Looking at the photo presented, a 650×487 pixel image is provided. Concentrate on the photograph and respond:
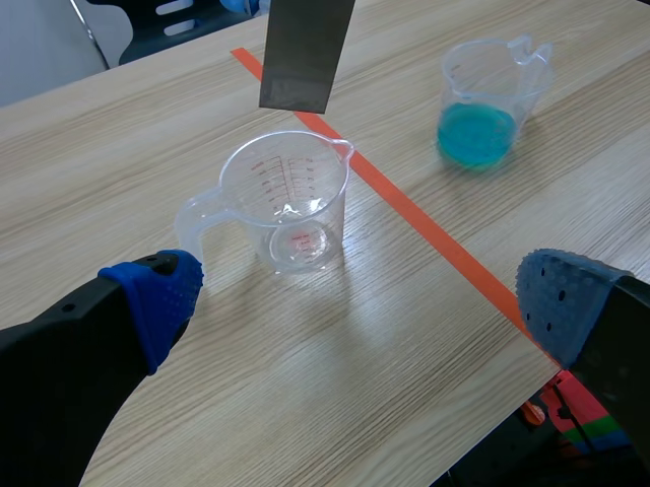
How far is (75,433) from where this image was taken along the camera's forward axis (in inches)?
2.87

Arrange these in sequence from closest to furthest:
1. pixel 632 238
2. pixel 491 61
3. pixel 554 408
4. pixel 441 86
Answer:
pixel 554 408, pixel 632 238, pixel 491 61, pixel 441 86

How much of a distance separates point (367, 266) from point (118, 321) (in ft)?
0.880

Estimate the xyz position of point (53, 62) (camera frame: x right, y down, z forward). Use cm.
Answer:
(-69.9, -48.0, 100.4)

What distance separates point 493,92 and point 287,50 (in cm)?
25.7

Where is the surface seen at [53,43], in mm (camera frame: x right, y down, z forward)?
(-688, -521, 988)

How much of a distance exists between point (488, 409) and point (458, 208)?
0.179 meters

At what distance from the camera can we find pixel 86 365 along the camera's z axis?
0.243 ft

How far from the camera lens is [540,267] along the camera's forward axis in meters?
0.097

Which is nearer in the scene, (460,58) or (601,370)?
(601,370)

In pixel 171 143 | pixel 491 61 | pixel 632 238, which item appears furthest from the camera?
pixel 171 143

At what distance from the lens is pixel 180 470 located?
0.256 m

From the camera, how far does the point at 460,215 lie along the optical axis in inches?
14.44

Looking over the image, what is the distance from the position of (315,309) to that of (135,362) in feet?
0.762

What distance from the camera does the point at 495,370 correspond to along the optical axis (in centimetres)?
28.5

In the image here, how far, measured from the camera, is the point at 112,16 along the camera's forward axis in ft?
3.386

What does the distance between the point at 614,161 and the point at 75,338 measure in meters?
0.479

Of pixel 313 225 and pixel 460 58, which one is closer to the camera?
pixel 313 225

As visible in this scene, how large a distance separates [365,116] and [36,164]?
363 millimetres

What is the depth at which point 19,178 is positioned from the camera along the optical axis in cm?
41.5

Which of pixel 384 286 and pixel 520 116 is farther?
pixel 520 116

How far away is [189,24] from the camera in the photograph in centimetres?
102.7

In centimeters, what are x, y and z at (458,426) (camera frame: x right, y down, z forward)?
(8.7, 11.8, 26.5)
